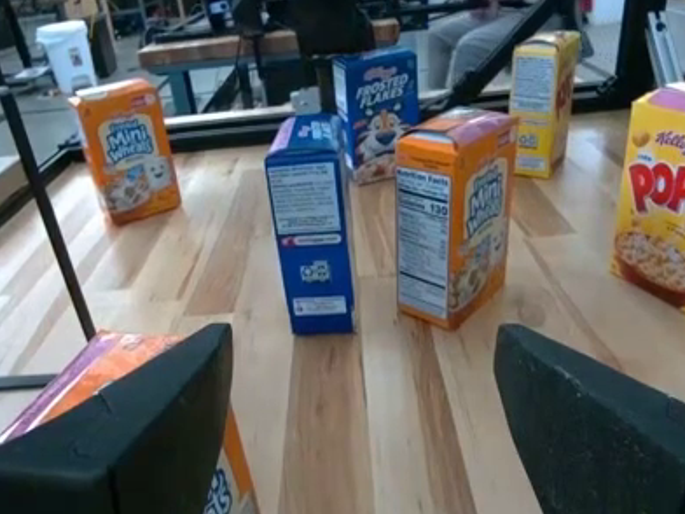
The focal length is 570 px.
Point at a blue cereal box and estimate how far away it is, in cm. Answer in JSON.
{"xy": [310, 207], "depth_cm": 32.5}
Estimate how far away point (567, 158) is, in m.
0.588
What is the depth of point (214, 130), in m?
0.755
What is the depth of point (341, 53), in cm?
53.9
